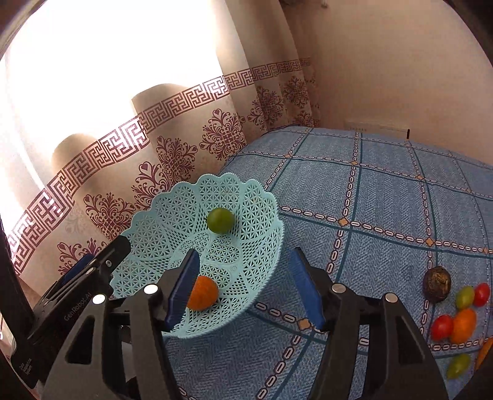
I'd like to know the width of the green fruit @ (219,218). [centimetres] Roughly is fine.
4 centimetres
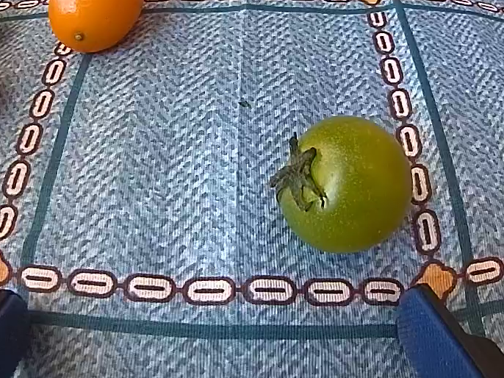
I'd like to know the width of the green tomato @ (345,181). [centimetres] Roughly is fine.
3 centimetres
